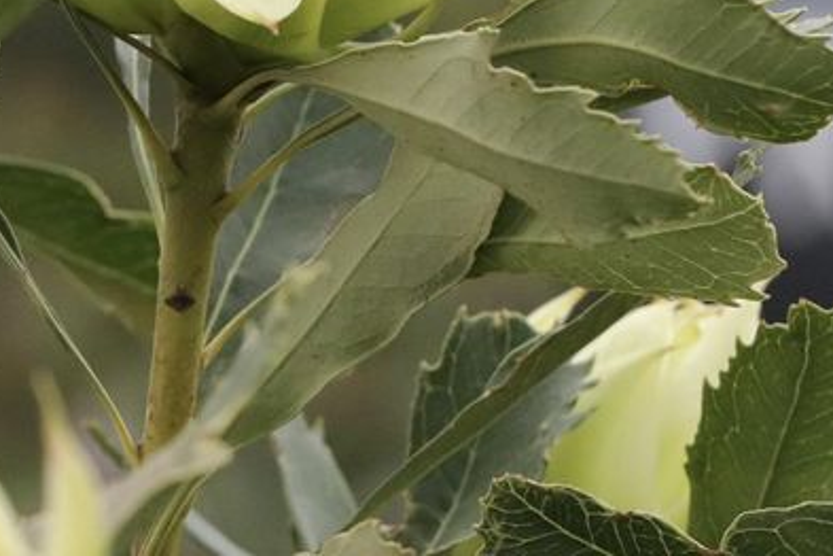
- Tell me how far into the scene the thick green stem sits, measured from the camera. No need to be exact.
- Somewhere near 62 cm.
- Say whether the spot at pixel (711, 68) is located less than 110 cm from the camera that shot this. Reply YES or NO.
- YES
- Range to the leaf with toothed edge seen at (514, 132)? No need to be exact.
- 55 cm or so.
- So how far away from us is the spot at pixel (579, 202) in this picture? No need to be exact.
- 55 cm, roughly.
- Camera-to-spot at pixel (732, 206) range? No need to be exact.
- Looks like 58 cm.
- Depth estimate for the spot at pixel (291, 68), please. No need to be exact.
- Estimated at 59 cm.
